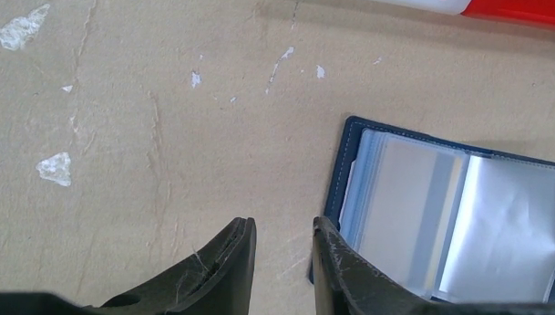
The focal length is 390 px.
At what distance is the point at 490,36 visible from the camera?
0.248 meters

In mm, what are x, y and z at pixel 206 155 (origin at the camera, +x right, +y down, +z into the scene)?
(-39, -1, 222)

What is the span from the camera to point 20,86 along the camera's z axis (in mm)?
203

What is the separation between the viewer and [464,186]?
24.0 cm

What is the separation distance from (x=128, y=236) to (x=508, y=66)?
0.851ft

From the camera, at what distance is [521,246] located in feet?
0.734

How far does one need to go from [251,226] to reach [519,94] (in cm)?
22.2

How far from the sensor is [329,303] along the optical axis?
0.074 metres

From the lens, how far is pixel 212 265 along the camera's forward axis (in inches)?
3.71

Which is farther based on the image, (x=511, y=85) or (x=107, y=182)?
(x=511, y=85)

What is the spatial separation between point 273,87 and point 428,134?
0.103 meters

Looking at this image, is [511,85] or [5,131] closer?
[5,131]

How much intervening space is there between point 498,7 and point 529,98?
8.3cm

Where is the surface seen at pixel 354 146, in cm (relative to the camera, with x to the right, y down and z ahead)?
(4.6, -0.6, 23.1)

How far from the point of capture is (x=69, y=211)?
21.1 centimetres

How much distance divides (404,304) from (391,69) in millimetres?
194

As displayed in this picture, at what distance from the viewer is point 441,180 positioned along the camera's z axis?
0.236m

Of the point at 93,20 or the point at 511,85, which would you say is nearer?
the point at 93,20

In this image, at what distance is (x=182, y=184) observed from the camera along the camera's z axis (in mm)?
220

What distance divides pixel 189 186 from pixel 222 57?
7.4cm

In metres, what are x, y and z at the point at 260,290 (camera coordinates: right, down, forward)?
(-0.010, 0.079, 0.233)
